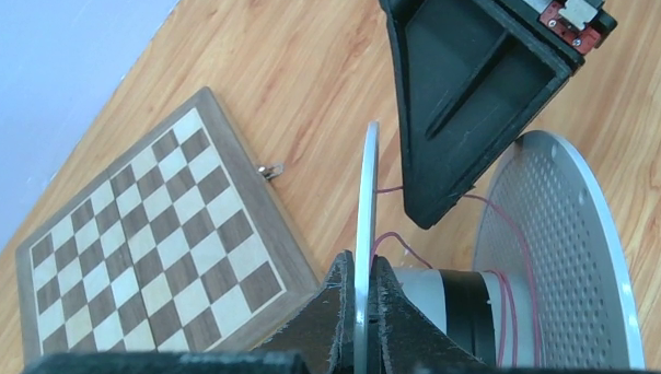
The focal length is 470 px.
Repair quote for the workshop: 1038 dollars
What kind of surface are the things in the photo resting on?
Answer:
A light wood-grain surface
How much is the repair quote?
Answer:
The repair quote is 1038 dollars.
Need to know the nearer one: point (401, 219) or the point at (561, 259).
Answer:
point at (561, 259)
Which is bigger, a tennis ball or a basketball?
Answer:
A basketball
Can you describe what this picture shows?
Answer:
A dark gripper is seen over a wood-grain surface with a brown and cream checkered board on the left and a pale round perforated disc with thin reddish wires on the right.
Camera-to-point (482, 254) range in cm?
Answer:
21.6
